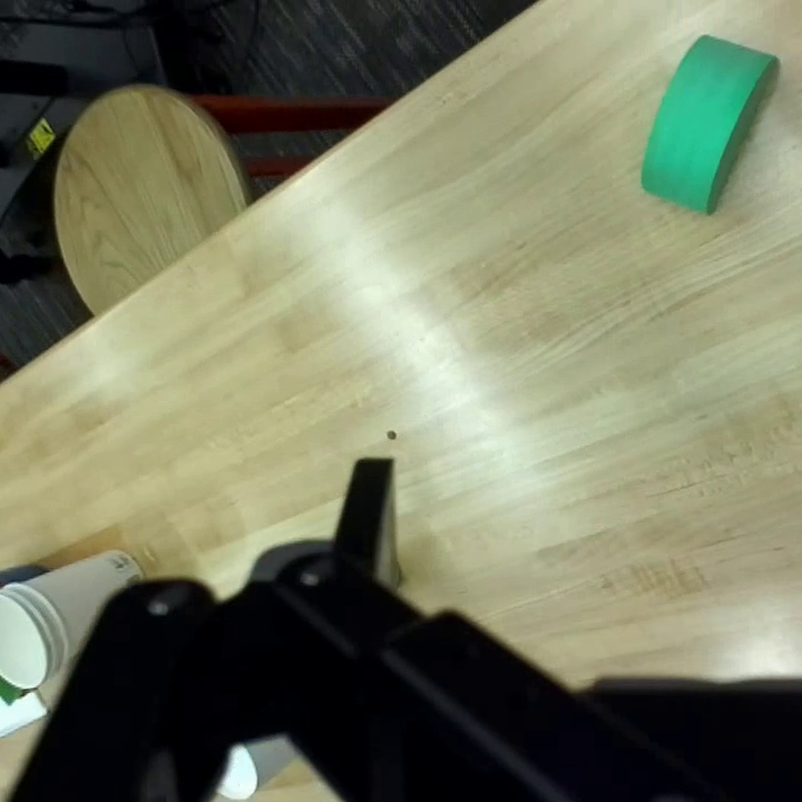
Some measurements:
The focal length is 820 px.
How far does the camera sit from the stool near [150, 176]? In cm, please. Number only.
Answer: 98
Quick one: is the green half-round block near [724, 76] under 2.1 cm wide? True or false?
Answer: False.
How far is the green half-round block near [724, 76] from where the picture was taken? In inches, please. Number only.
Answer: 15
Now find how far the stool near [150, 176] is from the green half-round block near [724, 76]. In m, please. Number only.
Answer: 0.79
